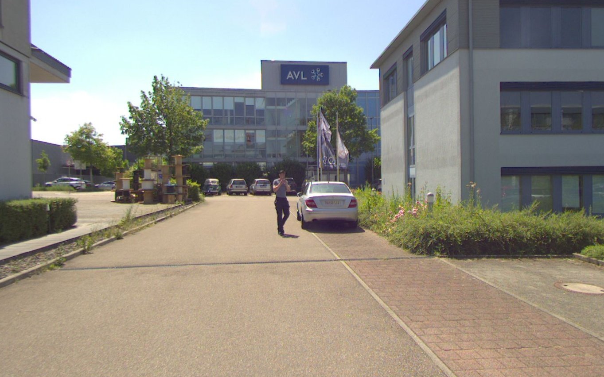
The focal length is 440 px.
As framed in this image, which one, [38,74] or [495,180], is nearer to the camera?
[38,74]

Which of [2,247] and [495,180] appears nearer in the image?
[2,247]

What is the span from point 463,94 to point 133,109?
97.7 feet

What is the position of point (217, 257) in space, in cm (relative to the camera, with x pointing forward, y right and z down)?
(858, -165, 129)

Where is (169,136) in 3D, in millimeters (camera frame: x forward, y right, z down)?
(40720, -12309, -4651)

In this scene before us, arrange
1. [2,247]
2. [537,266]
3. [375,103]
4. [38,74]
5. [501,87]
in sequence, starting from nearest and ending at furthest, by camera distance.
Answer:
[537,266]
[2,247]
[38,74]
[501,87]
[375,103]

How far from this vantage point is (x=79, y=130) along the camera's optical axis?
44226mm

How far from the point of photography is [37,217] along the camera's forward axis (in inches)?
416

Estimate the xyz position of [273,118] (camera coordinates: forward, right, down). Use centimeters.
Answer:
(5417, -354, -833)

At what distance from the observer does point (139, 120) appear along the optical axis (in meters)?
37.6

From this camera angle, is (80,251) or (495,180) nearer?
(80,251)

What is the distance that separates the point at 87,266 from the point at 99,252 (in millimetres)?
1508

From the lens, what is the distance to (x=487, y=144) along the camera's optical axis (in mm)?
16848

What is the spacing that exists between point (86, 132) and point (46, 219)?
122 feet

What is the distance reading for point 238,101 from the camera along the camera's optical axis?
51507mm

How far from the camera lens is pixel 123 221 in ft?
44.2

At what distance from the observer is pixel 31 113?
1277cm

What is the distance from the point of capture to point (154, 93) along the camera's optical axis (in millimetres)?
39832

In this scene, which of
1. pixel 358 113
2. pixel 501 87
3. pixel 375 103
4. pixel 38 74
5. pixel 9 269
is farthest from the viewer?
pixel 375 103

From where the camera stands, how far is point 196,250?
9435mm

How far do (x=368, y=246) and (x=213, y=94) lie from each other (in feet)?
140

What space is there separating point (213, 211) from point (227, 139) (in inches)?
1169

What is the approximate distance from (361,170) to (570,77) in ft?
115
